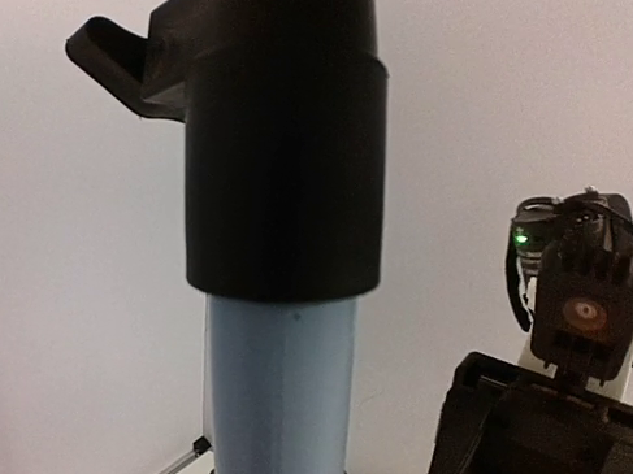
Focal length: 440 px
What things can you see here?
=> A blue-grey tube, a black fitting, a dark mechanical device, a green light and a pale wall.
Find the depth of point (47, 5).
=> 0.352 metres
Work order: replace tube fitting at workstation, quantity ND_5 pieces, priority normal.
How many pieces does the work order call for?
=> The work order calls for ND_5 pieces.
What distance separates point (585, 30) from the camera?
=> 0.471 metres
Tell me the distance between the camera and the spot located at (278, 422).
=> 0.050 metres
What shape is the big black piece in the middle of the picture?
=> It is roughly cylindrical, like a wide sleeve.
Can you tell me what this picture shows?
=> A pale blue-grey tube with a large black fitting on top stands in front of a light wall, with a dark mechanical device showing a small green light on the right.
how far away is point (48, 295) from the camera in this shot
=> 0.400 metres
